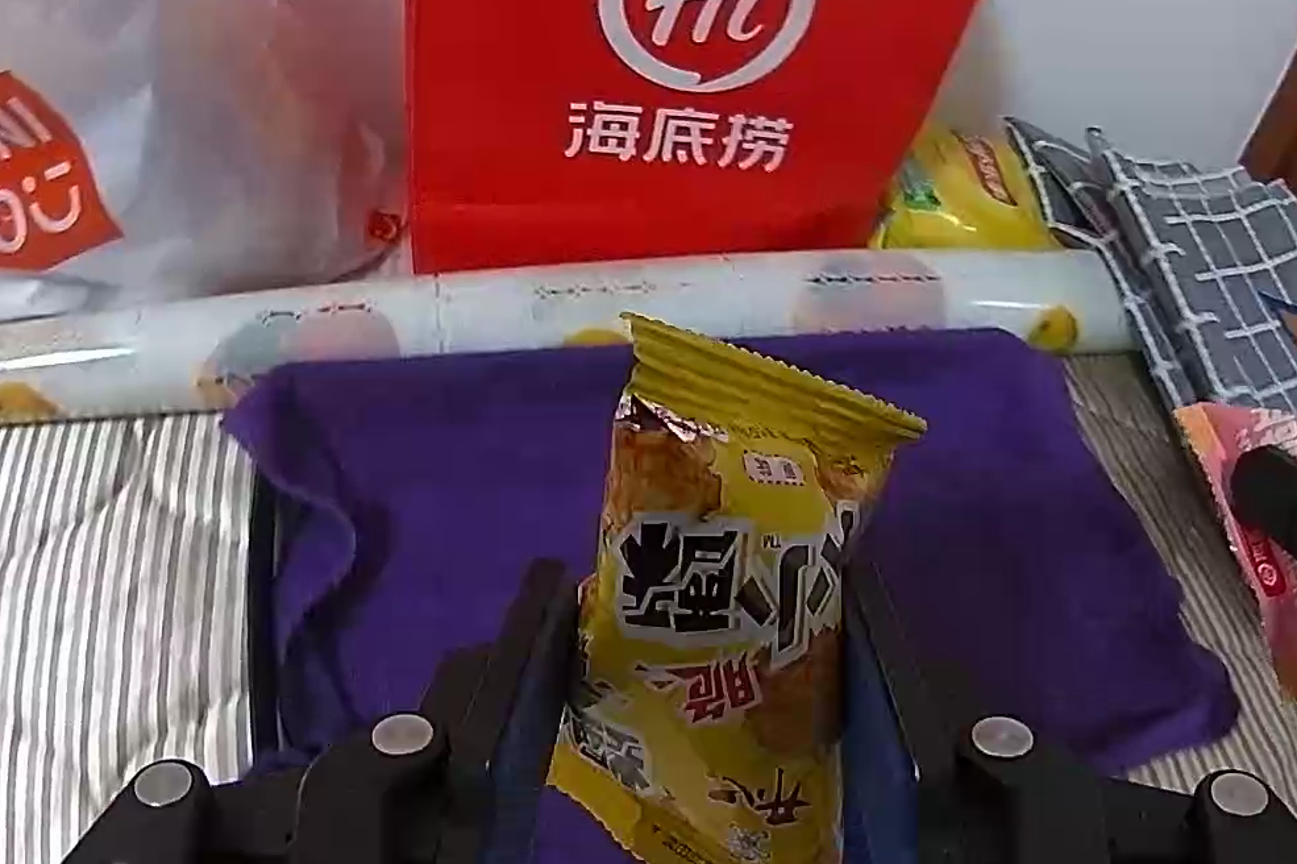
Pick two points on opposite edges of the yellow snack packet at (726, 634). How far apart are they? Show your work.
Actual span ≈ 3.4 cm
Opposite edges: (582, 608), (842, 655)
Span in pixels = √((842 − 582)² + (655 − 608)²) = 264 px
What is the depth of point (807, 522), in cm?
9.8
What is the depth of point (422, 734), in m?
0.072
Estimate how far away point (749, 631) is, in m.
0.095
